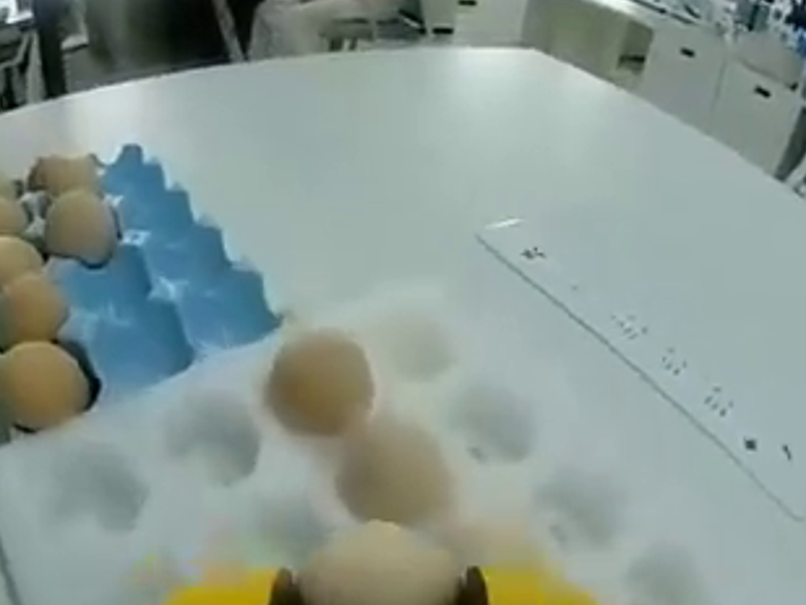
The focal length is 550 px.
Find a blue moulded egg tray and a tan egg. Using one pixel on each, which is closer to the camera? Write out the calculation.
Blue moulded egg tray: at (170, 301), depth ≈ 24.7 cm
Tan egg: at (322, 387), depth ≈ 20.5 cm
Compare the depths: 20.5 < 24.7
Closer to the camera: tan egg
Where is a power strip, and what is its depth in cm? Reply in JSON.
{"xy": [778, 457], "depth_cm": 25.8}
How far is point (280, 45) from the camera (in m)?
1.858
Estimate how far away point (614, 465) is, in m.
0.210
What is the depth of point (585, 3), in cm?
279.0
